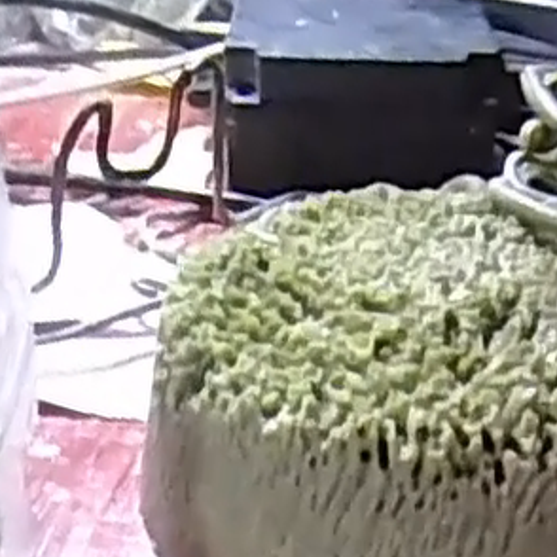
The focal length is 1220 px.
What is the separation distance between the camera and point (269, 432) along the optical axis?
0.645ft

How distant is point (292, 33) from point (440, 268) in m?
0.146

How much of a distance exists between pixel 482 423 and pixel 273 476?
35mm

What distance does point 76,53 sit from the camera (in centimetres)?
47.9

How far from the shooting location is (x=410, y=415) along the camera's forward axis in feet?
0.625

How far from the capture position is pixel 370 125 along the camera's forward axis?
1.141 ft

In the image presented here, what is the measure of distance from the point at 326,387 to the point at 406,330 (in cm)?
1.9

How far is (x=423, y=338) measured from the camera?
0.681ft

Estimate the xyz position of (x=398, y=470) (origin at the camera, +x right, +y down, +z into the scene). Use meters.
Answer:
(0.019, 0.030, 0.189)

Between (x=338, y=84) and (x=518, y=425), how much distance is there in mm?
170

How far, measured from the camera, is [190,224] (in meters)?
0.356

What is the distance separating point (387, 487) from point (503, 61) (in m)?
0.191

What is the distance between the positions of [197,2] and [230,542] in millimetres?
314

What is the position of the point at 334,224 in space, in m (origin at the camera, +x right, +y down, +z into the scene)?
(0.012, -0.011, 0.252)

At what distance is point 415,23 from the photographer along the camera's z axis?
1.203 ft

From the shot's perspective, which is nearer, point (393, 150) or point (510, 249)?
point (510, 249)

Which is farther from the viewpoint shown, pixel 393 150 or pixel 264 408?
pixel 393 150

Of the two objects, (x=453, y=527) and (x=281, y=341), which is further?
(x=281, y=341)

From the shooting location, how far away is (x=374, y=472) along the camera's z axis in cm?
19.0

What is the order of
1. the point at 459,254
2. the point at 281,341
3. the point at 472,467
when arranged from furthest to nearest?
the point at 459,254 → the point at 281,341 → the point at 472,467

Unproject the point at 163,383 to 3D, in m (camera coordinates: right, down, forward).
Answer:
(-0.020, 0.019, 0.220)

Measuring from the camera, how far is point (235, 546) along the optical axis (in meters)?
0.204

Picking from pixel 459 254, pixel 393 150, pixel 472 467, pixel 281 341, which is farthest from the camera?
pixel 393 150
